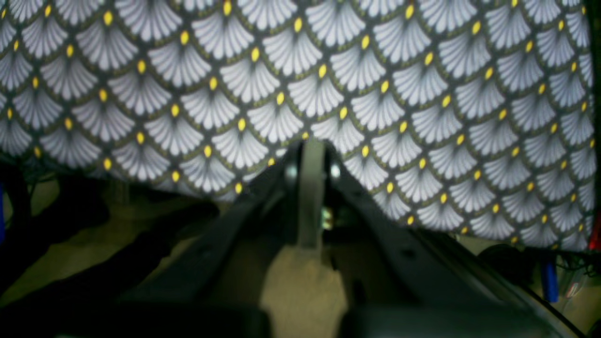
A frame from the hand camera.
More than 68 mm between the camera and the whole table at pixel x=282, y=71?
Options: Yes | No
Yes
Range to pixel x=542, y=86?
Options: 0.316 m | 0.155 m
0.155 m
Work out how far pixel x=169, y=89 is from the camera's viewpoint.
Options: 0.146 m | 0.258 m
0.146 m
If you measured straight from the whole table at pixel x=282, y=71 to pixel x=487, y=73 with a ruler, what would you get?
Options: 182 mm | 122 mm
122 mm
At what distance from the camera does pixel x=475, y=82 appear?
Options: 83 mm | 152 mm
152 mm
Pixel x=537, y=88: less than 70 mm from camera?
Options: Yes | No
No
